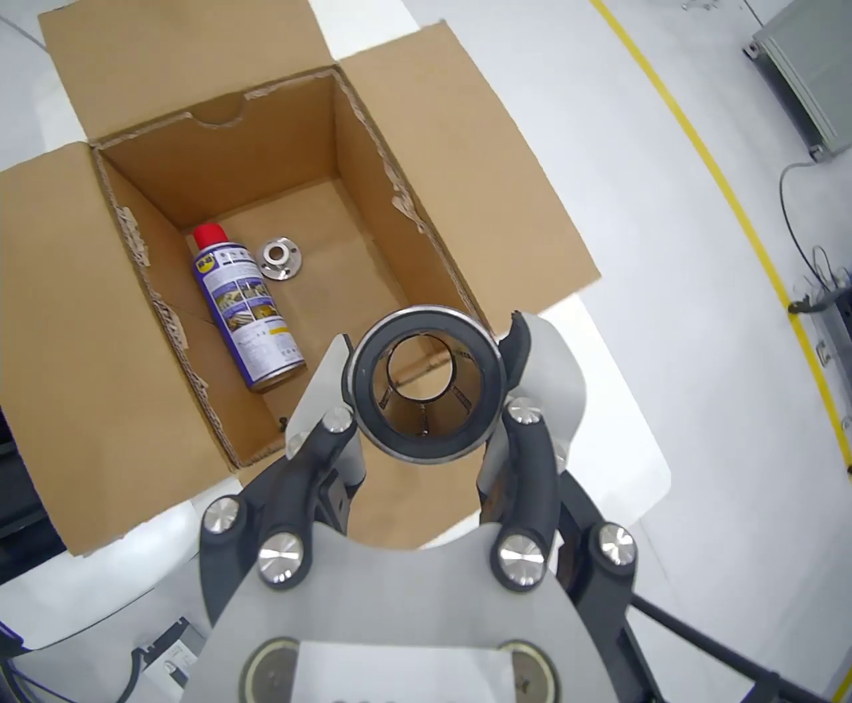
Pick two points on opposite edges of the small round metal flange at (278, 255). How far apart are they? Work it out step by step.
Physical size ≈ 5.1 cm
Edges: (272, 239), (287, 279)
Size in the image = √((287 - 272)² + (279 - 239)²) = 43 px
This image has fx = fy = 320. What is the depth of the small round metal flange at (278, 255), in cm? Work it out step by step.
Depth = focal length × physical size / size in the image = 320 × 5.1 / 43 = 38.0 cm
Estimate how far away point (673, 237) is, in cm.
143.2
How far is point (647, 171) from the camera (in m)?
1.480
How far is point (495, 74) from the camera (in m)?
1.398
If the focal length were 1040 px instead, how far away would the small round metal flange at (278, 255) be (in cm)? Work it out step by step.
Depth = focal length × physical size / size in the image = 1040 × 5.1 / 43 = 123.3 cm
